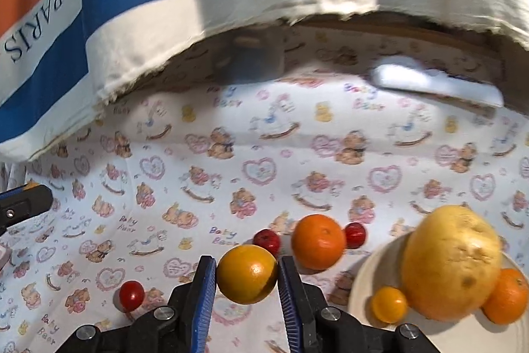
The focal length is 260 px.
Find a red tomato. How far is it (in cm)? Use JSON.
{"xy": [132, 294], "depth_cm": 19.8}
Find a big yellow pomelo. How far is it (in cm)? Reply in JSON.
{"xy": [453, 262], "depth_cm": 12.6}
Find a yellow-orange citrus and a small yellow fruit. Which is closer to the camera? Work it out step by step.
Yellow-orange citrus: pixel (247, 280), depth ≈ 10.9 cm
Small yellow fruit: pixel (389, 305), depth ≈ 15.5 cm
Compare the depths: 10.9 < 15.5
Answer: yellow-orange citrus
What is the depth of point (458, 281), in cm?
12.1
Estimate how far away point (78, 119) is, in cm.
22.1
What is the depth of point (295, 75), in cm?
25.2
